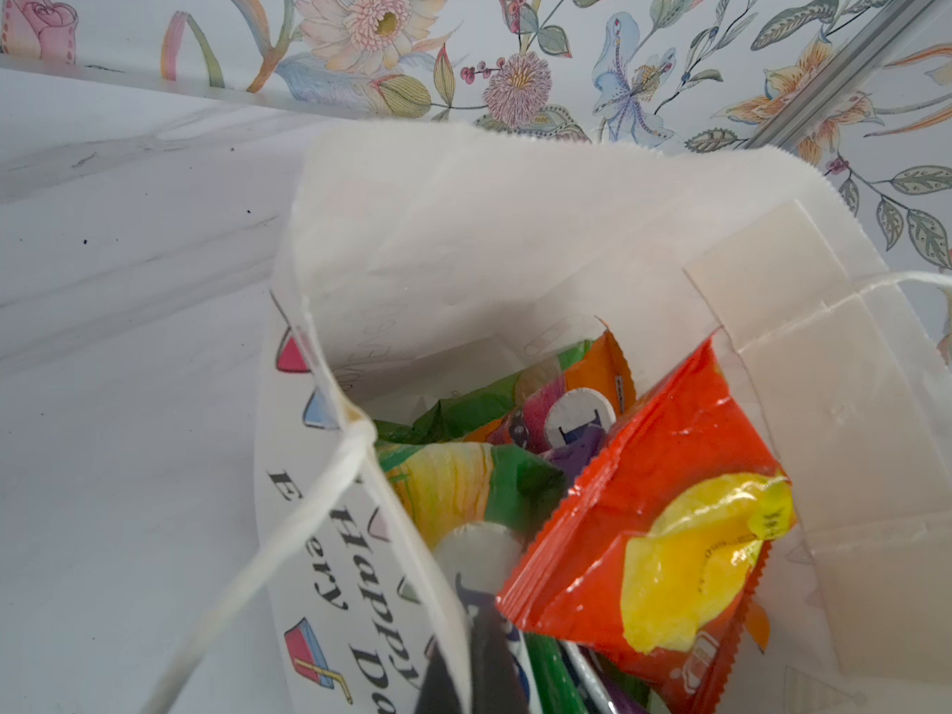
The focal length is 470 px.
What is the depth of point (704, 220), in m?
0.18
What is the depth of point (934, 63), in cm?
60.4
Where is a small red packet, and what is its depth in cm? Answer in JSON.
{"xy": [635, 580], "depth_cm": 12.2}
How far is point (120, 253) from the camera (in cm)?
33.3
